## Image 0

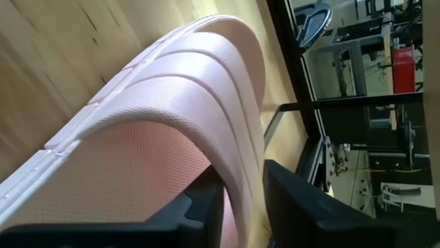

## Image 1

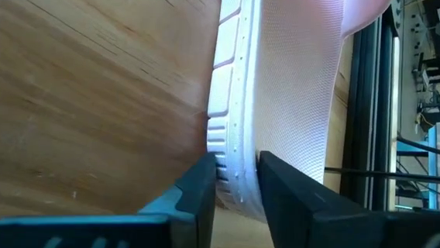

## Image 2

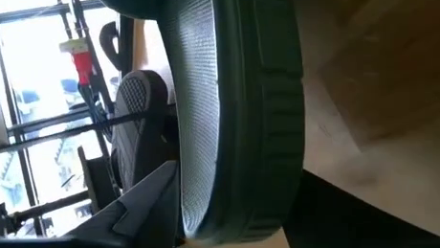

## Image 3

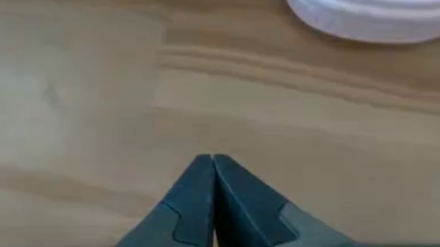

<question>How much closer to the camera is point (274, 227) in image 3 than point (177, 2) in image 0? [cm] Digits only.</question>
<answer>11.6</answer>
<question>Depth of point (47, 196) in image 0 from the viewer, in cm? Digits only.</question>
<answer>10.7</answer>
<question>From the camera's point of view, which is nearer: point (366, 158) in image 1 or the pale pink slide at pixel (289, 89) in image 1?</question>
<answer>pale pink slide at pixel (289, 89) in image 1</answer>
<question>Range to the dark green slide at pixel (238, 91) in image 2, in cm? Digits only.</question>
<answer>7.3</answer>
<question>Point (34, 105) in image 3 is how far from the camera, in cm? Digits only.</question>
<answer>15.7</answer>
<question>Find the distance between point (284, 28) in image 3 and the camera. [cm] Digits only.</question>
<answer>16.7</answer>
